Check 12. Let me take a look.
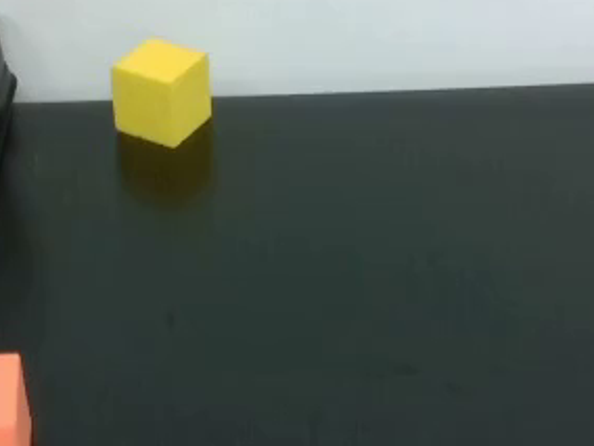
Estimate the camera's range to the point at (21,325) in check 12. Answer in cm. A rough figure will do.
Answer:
51
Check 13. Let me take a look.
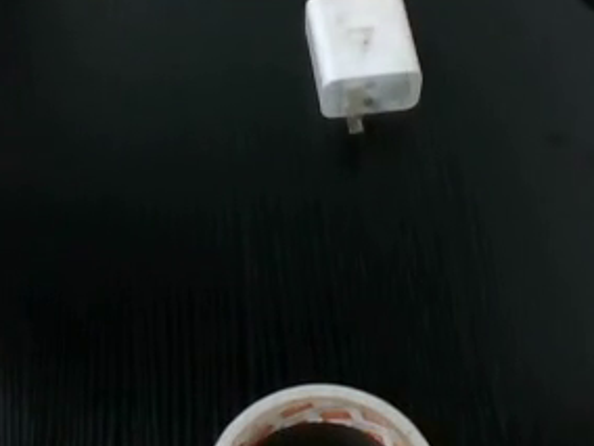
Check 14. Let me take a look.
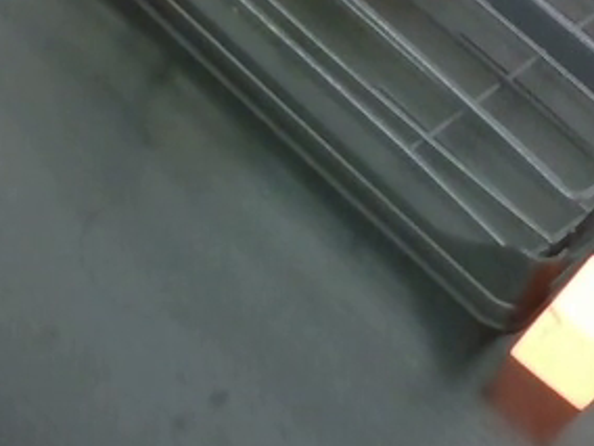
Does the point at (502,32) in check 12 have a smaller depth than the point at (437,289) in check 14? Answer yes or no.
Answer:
No
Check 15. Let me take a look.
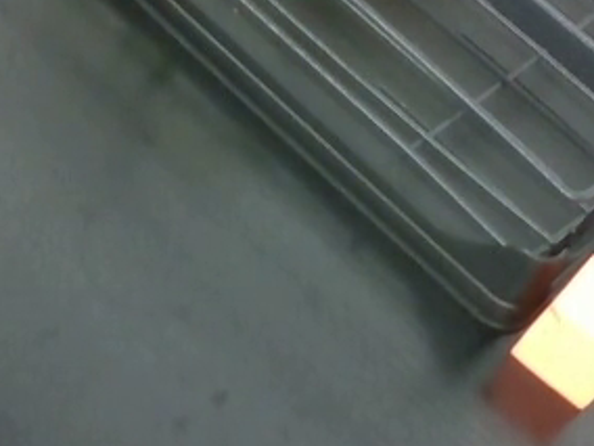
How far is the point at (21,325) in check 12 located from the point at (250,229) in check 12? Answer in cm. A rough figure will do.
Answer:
11
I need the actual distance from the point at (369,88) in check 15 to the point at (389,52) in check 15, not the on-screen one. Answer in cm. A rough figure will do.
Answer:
3
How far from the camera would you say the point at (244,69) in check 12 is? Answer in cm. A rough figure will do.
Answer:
69
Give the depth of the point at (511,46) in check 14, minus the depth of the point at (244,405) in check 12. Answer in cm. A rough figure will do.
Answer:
13
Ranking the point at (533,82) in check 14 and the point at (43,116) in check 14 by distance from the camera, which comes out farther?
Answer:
point at (533,82) in check 14
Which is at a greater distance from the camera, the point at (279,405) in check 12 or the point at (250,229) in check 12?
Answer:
point at (250,229) in check 12
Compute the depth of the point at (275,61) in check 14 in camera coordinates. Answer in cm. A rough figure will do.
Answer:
54
